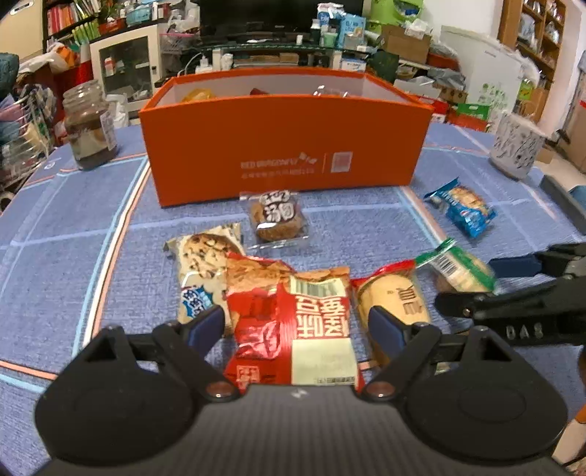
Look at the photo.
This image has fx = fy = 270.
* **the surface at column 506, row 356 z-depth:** 6 cm
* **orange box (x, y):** column 286, row 142
